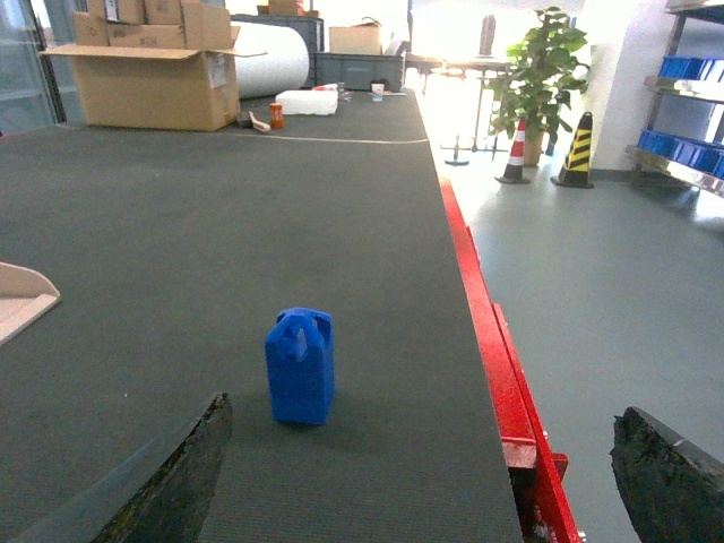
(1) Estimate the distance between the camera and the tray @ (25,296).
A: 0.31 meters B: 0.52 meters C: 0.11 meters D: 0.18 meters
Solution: B
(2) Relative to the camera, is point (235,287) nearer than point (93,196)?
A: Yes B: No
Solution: A
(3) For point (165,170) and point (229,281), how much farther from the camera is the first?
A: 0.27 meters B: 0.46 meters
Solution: B
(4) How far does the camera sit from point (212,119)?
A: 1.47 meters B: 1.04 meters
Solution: A
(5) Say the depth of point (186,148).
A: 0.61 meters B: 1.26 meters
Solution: B
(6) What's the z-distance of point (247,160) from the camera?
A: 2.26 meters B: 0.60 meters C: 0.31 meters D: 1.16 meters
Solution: D
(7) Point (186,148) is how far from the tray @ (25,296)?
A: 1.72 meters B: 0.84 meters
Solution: B
